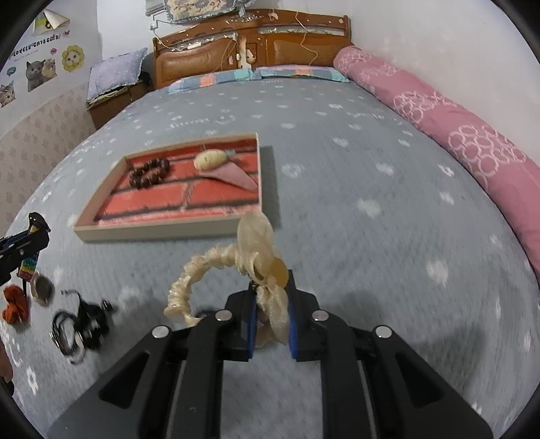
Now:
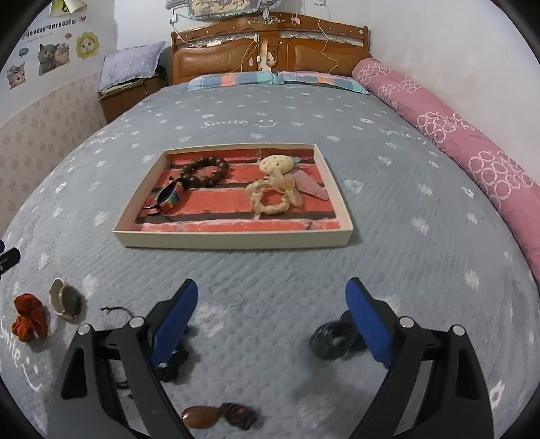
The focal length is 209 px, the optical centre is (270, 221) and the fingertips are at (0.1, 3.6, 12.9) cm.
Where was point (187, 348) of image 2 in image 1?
[108, 323]
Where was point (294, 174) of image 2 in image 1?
[226, 166]
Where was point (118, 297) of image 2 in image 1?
[73, 283]
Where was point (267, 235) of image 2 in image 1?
[183, 224]
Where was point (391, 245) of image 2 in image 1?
[319, 230]
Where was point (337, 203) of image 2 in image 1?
[260, 189]
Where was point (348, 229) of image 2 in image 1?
[260, 214]
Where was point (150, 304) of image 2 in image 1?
[92, 287]
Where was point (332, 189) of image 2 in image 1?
[258, 175]
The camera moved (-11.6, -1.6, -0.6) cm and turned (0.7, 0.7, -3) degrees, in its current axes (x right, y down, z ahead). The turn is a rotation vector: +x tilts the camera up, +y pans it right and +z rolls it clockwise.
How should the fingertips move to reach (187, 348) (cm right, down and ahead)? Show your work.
In image 1: (108, 323)
Lens distortion: too large to triangulate
Estimated depth ~ 17.3 cm
Right of the camera ~ -8.6 cm
Down from the camera ~ 13.0 cm
From the fingertips = (right, down, depth) - fingertips = (-8.6, 13.0, 17.3) - (0.1, 3.6, 12.9) = (-8.7, 9.4, 4.4) cm
If I closed now, would that point be between the fingertips? no
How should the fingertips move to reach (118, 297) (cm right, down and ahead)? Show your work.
In image 1: (73, 283)
Lens distortion: too large to triangulate
Estimated depth ~ 20.3 cm
Right of the camera ~ -19.8 cm
Down from the camera ~ 9.8 cm
From the fingertips = (right, down, depth) - fingertips = (-19.8, 9.8, 20.3) - (0.1, 3.6, 12.9) = (-19.9, 6.2, 7.4) cm
If I closed now, would that point be between the fingertips? no
